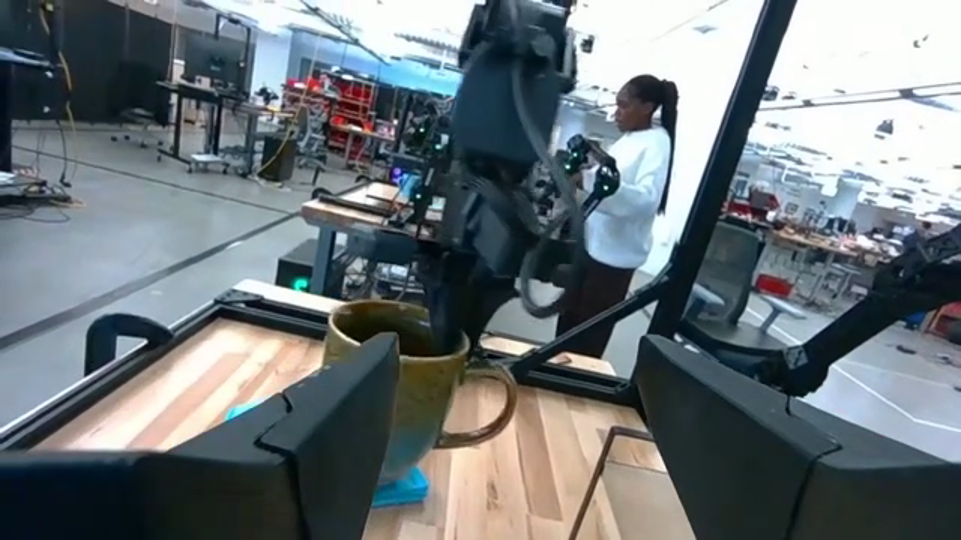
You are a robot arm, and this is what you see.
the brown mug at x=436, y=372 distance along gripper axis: 176 millimeters
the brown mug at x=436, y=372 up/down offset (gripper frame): Down by 111 millimeters
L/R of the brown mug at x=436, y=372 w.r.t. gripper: Left
